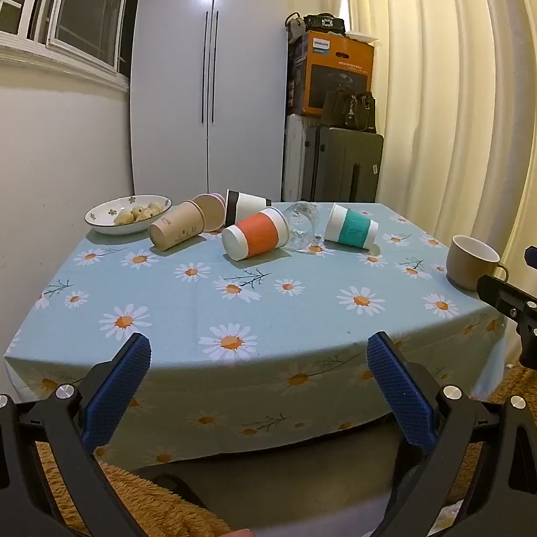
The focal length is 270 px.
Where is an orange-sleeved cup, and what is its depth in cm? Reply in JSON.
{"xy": [262, 233], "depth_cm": 41.9}
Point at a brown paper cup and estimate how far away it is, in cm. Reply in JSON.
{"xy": [184, 221], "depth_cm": 45.1}
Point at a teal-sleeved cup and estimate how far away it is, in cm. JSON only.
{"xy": [347, 227], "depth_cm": 46.1}
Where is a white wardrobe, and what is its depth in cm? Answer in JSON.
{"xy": [209, 43], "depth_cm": 126.0}
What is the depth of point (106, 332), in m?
0.270
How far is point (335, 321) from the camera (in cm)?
31.1
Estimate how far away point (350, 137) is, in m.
1.230
